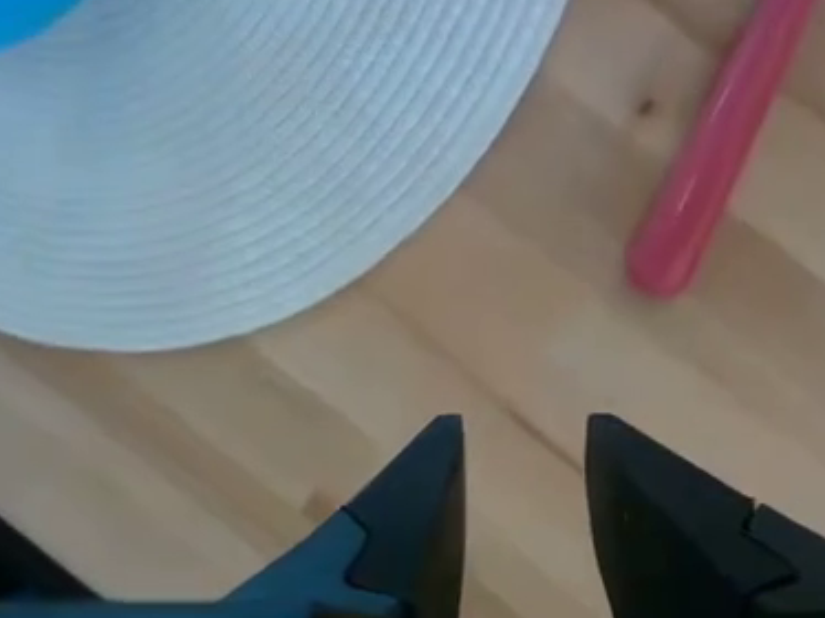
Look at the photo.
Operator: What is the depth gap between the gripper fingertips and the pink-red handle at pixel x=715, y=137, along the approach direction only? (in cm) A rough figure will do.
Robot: Roughly 11 centimetres ahead of the tips.
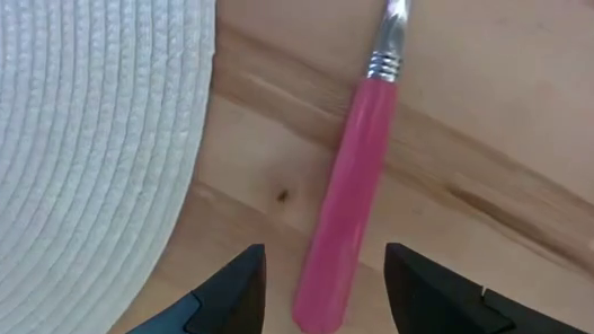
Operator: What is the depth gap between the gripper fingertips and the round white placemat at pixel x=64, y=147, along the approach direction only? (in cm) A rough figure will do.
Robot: Roughly 4 centimetres ahead of the tips.
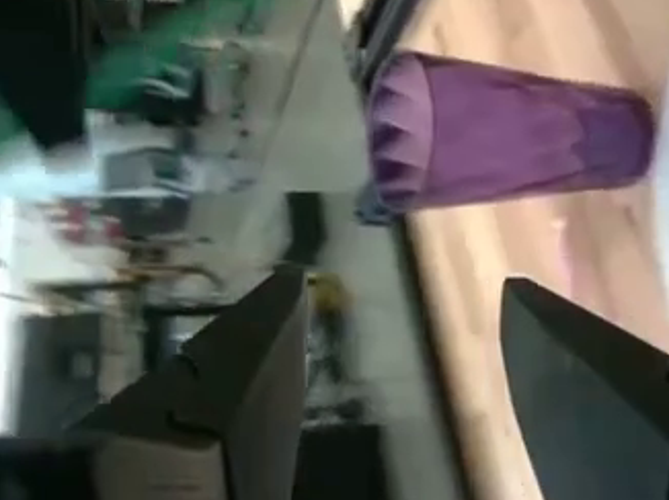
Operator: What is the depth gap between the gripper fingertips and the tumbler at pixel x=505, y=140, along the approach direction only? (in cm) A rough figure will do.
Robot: Roughly 24 centimetres ahead of the tips.
